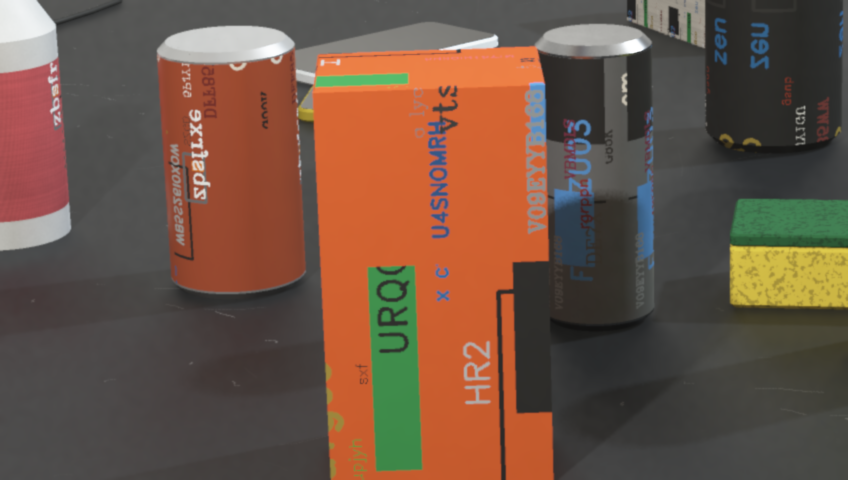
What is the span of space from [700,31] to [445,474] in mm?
776

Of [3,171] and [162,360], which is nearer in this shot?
[162,360]

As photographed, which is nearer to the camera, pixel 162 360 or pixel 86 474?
pixel 86 474

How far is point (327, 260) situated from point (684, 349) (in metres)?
0.236

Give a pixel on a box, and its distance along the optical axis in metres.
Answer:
(435, 263), 1.023 metres

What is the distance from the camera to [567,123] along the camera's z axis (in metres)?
1.194

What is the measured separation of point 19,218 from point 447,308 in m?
0.413

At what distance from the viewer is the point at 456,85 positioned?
3.291ft

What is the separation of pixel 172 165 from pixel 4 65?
130mm

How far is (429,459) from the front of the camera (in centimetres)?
104.6

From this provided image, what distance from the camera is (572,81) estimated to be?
3.896 ft

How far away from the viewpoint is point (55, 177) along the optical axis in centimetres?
138.7

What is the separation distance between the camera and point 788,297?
1.242 metres

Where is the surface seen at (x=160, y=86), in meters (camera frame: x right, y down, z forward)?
(-0.126, -0.073, 1.276)

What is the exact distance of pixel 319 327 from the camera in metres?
1.243

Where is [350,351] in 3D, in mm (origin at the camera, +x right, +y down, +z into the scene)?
(-28, 43, 1033)

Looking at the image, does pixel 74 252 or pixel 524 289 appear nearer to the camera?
pixel 524 289

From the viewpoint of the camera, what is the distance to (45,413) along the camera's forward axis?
1145 mm
